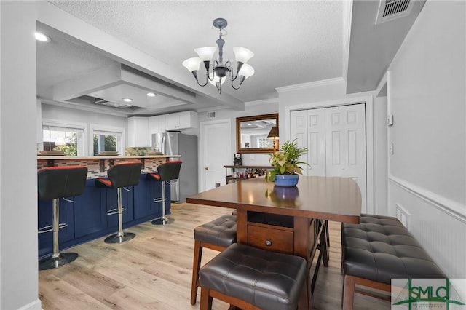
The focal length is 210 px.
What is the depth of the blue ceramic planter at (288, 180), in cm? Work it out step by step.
Opposite edges: (274, 181), (298, 180)
Actual size ~ 19.4 cm
Size in the image = sqrt((298 - 274)**2 + (181 - 180)**2) = 24 px
Depth = focal length * actual size / size in the image = 210 * 19.4 / 24 = 169.7 cm
